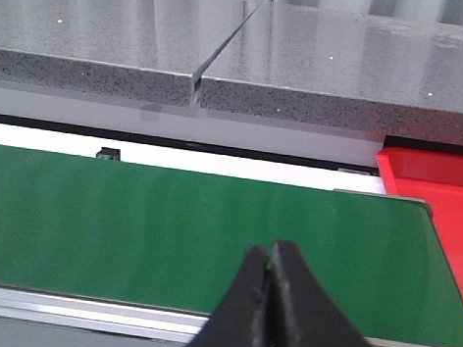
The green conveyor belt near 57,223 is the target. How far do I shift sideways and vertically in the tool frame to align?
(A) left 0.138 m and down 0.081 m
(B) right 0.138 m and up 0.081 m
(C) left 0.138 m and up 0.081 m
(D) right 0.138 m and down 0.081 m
A

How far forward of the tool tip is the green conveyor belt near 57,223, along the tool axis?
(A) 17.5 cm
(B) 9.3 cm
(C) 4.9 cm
A

